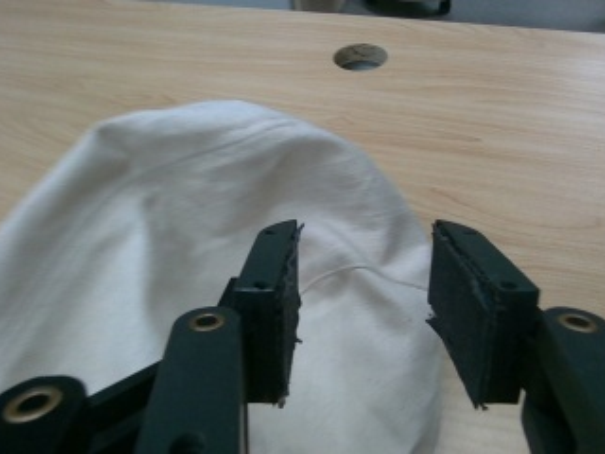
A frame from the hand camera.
(1) Say how far point (486,316) is from point (379,157). I need it in cm. Return JSON.
Solution: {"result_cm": 22.1}
(2) Would point (227,322) be more than 4.4 cm from the camera in this shot? Return JSON.
Solution: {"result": true}
(3) So is point (541,261) further from the camera than 40 cm, would you say? Return JSON.
Solution: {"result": false}
(4) Please determine whether point (518,144) is closer to the camera than point (524,292). Return JSON.
Solution: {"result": false}
(5) Which of these two is further from the camera: point (379,157), point (46,112)? Return JSON.
Solution: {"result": "point (46,112)"}
(6) At what distance from the camera does point (486,316) appear? I need it in cm. Return JSON.
Solution: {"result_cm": 6.9}
(7) how far is it point (541,261) to point (227,322)
I need it in cm. Return JSON.
Solution: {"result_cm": 20.1}
